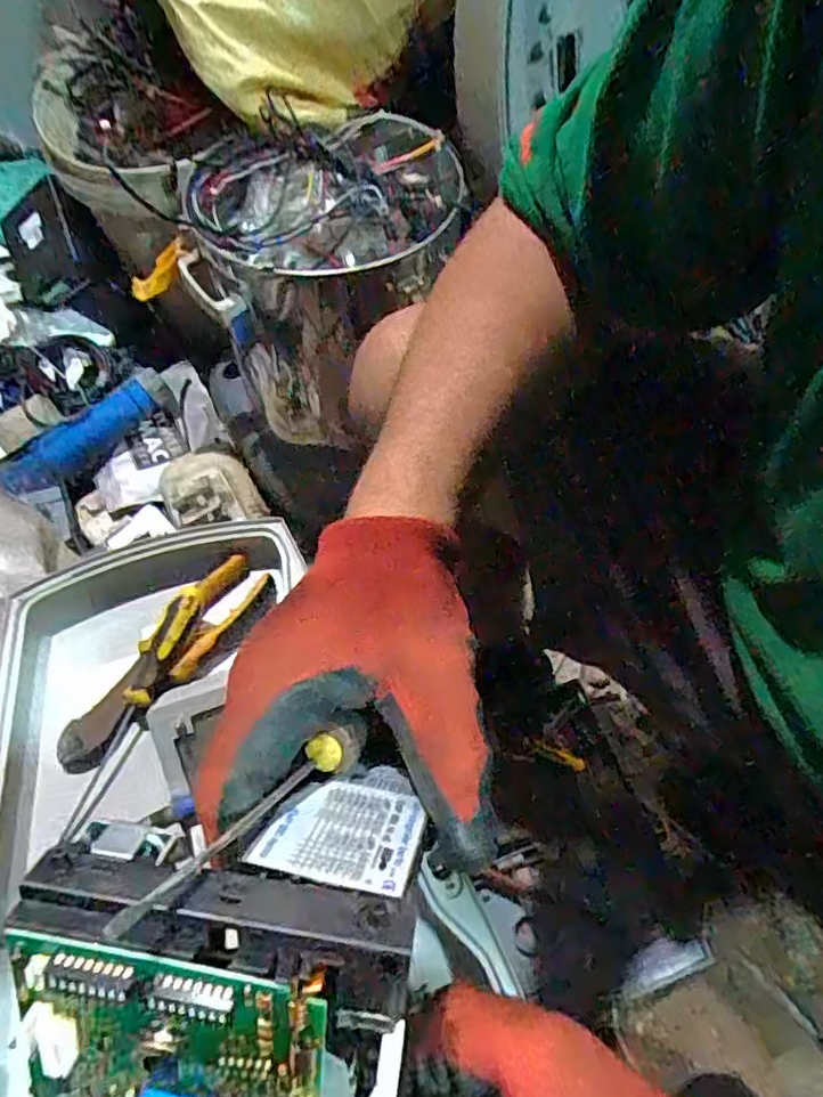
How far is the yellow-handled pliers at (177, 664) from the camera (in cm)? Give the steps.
Opposite edges: (249, 563), (66, 773)
Actual size across the view ≈ 19.1 cm
Size in pixels = sqrt((249 - 66)^2 + (773 - 563)^2) = 279 px
Focal length ≈ 670 px
Depth = focal length * actual size / size in pixels = 670 * 19.1 / 279 = 45.9 cm
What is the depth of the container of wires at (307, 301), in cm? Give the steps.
Opposite edges: (342, 125), (342, 449)
Actual size across the view ≈ 37.0 cm
Size in pixels = 449 - 125 = 324 px
Depth = focal length * actual size / size in pixels = 670 * 37.0 / 324 = 76.5 cm
